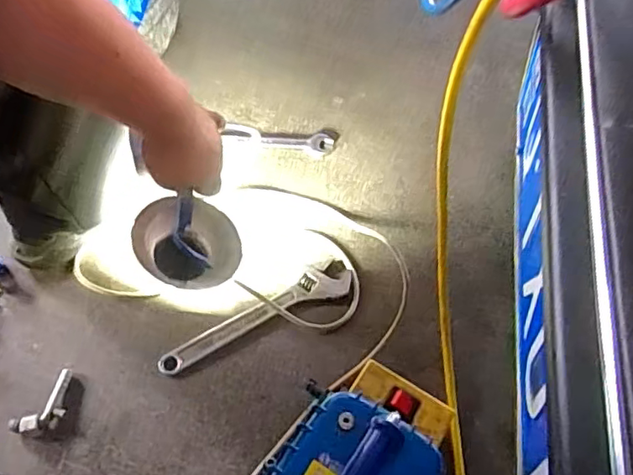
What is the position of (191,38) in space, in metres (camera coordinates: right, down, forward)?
(-0.256, -0.409, 1.139)

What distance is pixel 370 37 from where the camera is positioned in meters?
1.163

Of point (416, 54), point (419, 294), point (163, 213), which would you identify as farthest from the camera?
point (416, 54)

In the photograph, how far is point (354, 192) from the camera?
2.988 feet

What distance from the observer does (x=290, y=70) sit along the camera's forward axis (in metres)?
1.096

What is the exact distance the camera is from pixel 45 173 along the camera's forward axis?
0.655 m

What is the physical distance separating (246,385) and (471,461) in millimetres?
304

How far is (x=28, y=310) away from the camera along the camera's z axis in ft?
2.556

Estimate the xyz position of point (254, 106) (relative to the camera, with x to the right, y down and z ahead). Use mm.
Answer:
(-113, -240, 1012)

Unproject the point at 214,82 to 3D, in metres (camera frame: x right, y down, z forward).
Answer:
(-0.190, -0.289, 1.033)

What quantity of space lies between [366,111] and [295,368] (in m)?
0.502

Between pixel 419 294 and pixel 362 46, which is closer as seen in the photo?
pixel 419 294

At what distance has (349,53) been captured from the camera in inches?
45.03

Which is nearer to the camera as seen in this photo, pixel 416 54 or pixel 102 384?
pixel 102 384

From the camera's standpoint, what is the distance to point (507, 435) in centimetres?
70.2

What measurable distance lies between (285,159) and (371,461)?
60.6 cm

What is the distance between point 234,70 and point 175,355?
1.918 feet

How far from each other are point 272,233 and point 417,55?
0.529m

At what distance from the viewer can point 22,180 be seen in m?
0.669

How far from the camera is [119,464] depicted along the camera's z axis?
67.0cm

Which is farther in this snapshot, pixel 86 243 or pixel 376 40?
pixel 376 40

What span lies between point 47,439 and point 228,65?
2.387 ft

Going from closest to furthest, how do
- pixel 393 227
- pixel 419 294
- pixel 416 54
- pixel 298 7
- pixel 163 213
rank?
pixel 163 213 < pixel 419 294 < pixel 393 227 < pixel 416 54 < pixel 298 7
